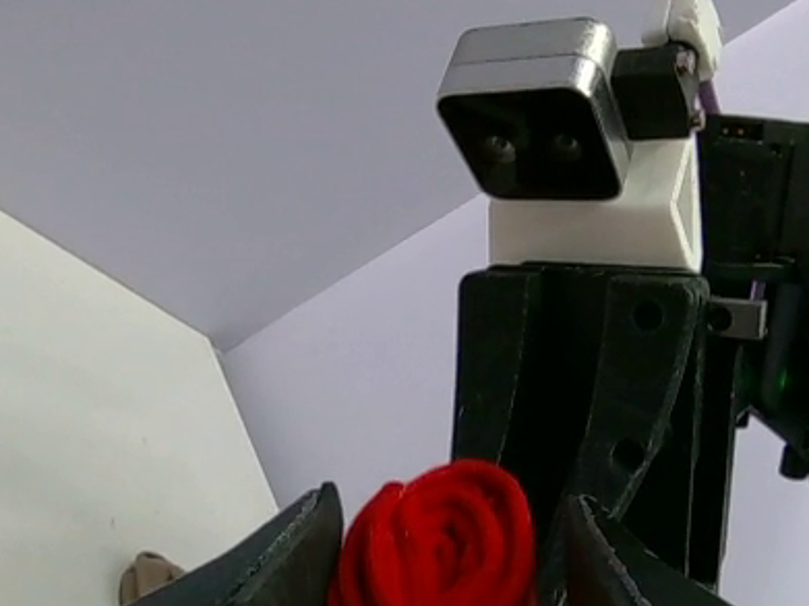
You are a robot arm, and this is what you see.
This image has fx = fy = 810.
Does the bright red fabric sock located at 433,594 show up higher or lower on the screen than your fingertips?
Lower.
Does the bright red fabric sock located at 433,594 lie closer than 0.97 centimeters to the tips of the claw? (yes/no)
No.
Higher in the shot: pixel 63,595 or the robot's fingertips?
The robot's fingertips.
